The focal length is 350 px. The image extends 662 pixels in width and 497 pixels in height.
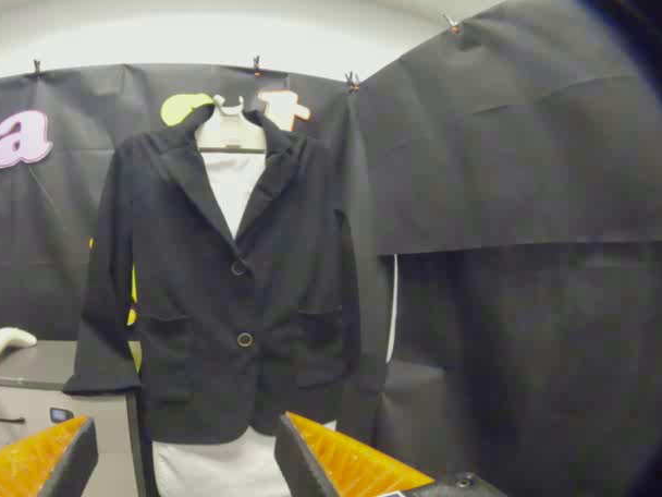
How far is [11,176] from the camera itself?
48.9 cm

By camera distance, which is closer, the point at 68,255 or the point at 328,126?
the point at 68,255

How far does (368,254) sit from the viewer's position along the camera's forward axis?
2.697 feet

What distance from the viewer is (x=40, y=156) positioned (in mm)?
519

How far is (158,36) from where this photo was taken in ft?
2.174

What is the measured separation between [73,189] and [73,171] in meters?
0.045

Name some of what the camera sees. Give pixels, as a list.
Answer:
- black jacket (229, 301)
- cabinet (0, 410)

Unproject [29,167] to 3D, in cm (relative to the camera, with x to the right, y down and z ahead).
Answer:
(-59.1, -22.3, 51.0)

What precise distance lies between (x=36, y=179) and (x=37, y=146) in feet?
0.300

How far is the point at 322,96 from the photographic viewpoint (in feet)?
2.723

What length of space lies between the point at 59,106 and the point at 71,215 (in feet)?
1.025

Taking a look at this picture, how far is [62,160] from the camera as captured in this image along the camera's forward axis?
0.541 m

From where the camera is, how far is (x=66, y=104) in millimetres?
553

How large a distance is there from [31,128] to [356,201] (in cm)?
76.9

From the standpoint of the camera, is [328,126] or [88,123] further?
[328,126]

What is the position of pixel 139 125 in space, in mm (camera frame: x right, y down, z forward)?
(-374, -313, 623)

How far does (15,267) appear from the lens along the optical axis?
48.6 cm
